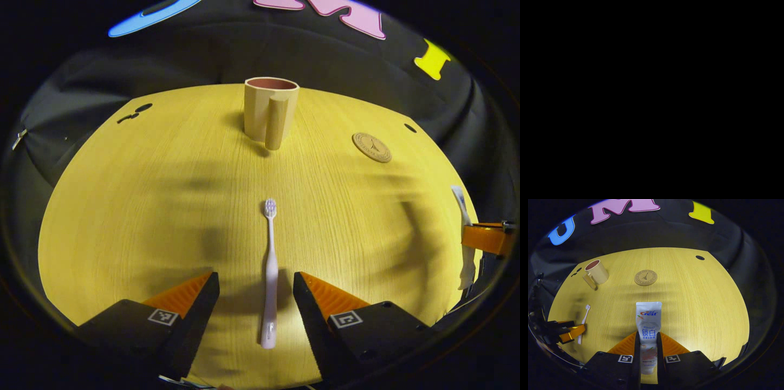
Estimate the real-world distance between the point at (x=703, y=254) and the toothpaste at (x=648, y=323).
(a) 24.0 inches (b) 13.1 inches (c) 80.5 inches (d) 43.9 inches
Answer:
a
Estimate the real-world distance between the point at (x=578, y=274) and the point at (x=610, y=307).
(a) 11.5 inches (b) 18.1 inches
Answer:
b
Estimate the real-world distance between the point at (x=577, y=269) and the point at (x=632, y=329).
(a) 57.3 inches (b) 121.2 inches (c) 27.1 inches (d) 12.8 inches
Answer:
c
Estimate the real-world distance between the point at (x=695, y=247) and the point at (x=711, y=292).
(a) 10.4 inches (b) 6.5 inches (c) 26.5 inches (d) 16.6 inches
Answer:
d
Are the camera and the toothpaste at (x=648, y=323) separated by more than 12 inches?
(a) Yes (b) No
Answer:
b
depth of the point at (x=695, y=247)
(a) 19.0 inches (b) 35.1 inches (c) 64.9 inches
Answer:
a
